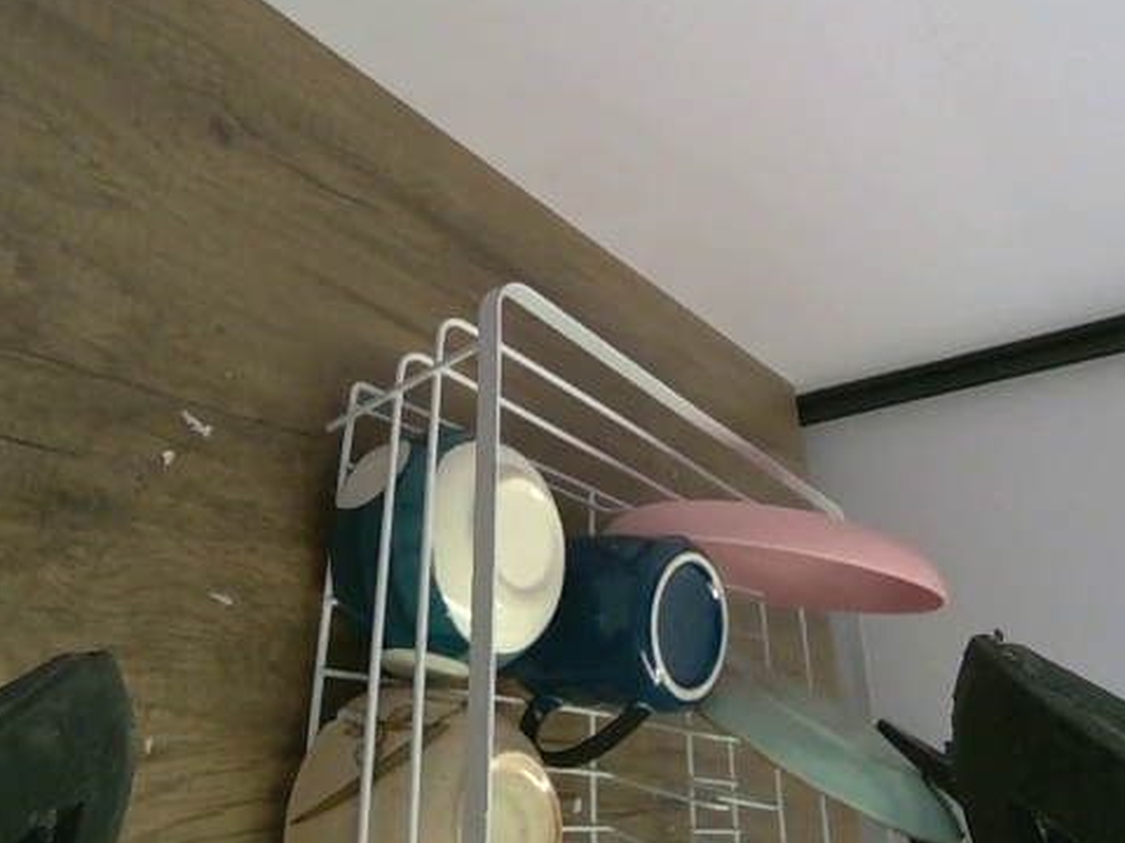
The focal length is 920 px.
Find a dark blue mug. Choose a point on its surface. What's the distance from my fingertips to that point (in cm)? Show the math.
Where the fingertips would meet: at (540, 702), depth ≈ 9.5 cm
Dark blue mug: at (636, 635), depth ≈ 41.3 cm
Forward = object depth - fingertip depth = 41.3 - 9.5 = 31.8 cm
Right of the fingertips ≈ 4.5 cm
Down from the fingertips ≈ 8.6 cm
Total distance = √(forward² + right² + down²) = √(31.8² + 4.5² + 8.6²) = 33.2 cm
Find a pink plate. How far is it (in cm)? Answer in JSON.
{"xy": [798, 558], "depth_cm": 47.7}
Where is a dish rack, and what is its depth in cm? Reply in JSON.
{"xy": [678, 811], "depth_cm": 59.3}
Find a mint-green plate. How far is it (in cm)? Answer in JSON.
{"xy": [762, 706], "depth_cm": 45.4}
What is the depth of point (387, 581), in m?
0.37
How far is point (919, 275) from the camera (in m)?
0.78
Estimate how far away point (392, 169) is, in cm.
52.9
